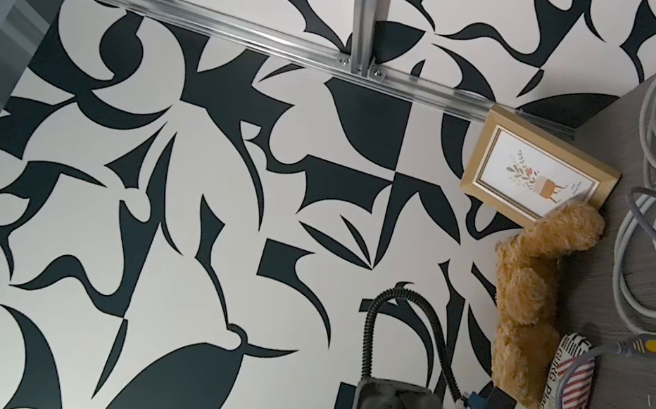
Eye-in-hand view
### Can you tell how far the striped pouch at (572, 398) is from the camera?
552mm

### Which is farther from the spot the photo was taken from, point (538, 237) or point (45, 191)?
point (45, 191)

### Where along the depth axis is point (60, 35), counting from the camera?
860mm

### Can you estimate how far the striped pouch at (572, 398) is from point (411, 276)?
299mm

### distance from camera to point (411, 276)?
784mm

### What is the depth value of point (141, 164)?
818mm

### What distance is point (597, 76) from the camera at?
627mm

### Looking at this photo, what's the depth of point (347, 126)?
828mm

